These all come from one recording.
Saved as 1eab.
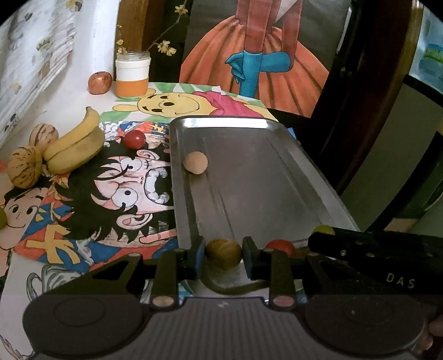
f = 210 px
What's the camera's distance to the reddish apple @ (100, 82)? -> 0.384 m
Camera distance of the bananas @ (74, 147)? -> 0.202 m
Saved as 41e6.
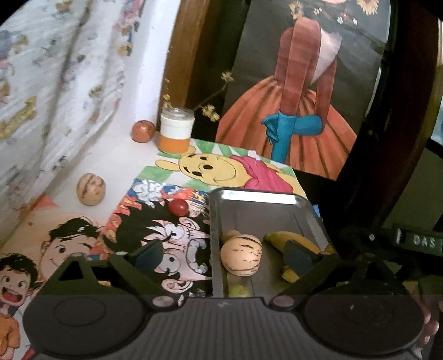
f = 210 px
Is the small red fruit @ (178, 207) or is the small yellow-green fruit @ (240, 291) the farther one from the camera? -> The small red fruit
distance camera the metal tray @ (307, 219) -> 0.371 m
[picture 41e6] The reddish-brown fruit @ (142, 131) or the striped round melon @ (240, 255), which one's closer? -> The striped round melon
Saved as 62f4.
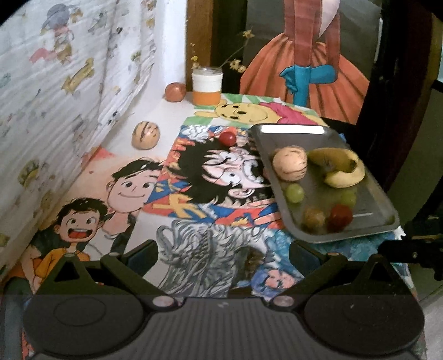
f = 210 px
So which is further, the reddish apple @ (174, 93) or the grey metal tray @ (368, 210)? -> The reddish apple
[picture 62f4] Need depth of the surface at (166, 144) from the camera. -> 0.367 m
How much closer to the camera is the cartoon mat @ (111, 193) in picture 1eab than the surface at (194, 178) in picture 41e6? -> 0.231 m
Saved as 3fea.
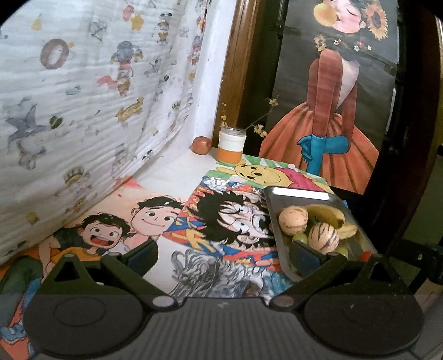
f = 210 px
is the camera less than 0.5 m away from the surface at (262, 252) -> Yes
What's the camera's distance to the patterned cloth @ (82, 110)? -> 0.193 m
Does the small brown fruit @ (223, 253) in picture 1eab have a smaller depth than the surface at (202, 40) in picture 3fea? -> Yes
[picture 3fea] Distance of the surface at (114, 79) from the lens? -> 0.224 m
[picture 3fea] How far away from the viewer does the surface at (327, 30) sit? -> 0.622 m
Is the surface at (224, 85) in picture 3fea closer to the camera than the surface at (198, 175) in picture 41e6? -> No
